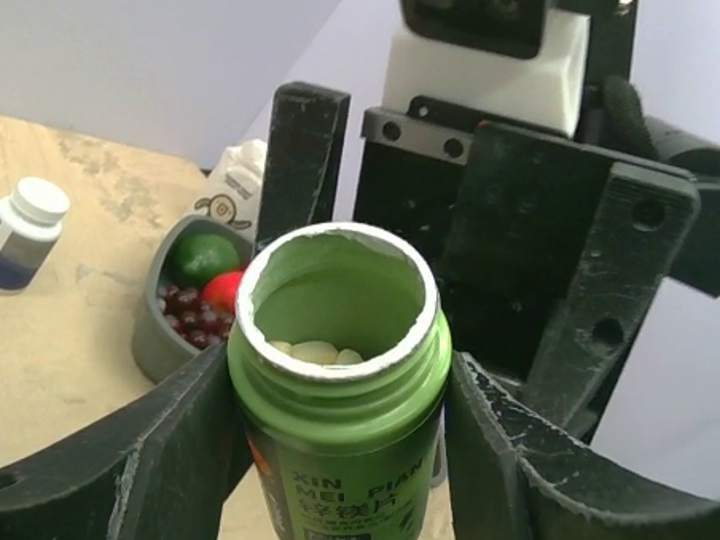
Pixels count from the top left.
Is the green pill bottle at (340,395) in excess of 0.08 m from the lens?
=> yes
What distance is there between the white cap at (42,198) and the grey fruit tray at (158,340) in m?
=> 0.141 m
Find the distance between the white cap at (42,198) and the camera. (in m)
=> 0.478 m
